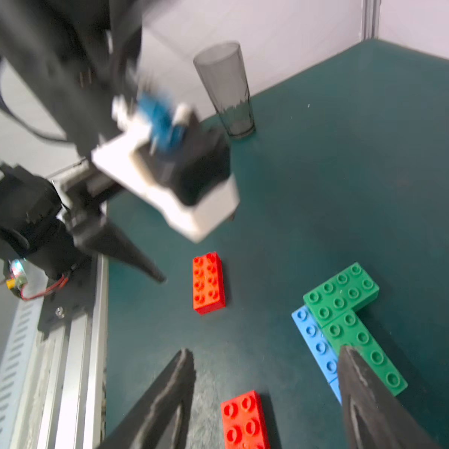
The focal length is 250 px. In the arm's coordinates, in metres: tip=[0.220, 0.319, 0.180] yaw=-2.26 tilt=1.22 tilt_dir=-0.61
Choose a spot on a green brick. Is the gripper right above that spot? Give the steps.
Green brick: at (349, 290)
Where the gripper would land: (295, 425)
Gap right in the image ≈ 0.064 m
Gap up in the image ≈ 0.093 m
Image right, in the arm's axes = (cos(yaw), sin(yaw)) = (cos(-2.26), sin(-2.26)) = (-0.636, -0.772)
Image up, in the arm's axes = (-sin(yaw), cos(yaw)) = (0.772, -0.636)
Move = gap right × image right + gap up × image up = 0.064 × (-0.636, -0.772) + 0.093 × (0.772, -0.636) = (0.031, -0.109) m
New position = tip + move = (0.220, 0.319) + (0.031, -0.109) = (0.251, 0.210) m
Distance to move = √(0.031² + (-0.109)²) = 0.113 m
Lined up (within 0.02 m)? 0.113 ≥ 0.02, so no
